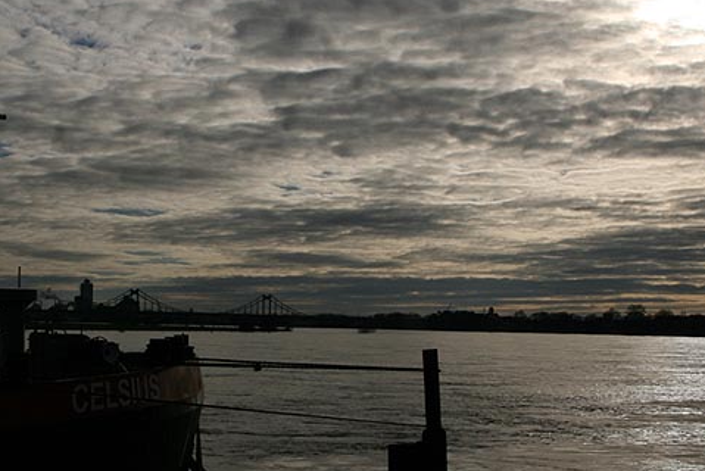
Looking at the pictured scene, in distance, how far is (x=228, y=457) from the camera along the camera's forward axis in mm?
27513

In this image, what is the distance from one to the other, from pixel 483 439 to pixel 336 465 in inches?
338

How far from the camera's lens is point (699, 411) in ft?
160

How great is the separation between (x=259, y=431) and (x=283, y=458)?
6362mm

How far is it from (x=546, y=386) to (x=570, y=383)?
18.1ft

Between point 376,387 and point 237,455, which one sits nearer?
point 237,455

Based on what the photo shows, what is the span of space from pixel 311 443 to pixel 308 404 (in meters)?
14.3

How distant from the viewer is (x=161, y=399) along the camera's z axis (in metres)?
15.4

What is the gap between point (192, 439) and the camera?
18.5m

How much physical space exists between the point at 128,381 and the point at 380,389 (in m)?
42.2

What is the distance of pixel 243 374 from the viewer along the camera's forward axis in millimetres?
72713

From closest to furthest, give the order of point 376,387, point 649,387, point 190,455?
point 190,455 < point 376,387 < point 649,387

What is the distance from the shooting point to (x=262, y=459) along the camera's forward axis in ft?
88.9

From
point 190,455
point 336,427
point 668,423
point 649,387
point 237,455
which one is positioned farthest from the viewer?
point 649,387

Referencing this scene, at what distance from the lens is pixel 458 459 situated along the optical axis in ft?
92.4

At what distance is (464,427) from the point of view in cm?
3667

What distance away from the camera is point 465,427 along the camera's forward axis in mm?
36673

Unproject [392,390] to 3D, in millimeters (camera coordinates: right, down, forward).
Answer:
(2172, 8671, 54575)

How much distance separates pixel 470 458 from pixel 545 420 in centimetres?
1371

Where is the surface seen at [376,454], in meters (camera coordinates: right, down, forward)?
(0.67, 6.40, 28.52)

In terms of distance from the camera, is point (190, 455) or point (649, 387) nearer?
point (190, 455)

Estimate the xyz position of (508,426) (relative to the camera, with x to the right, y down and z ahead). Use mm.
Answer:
(5933, 7338, 38014)
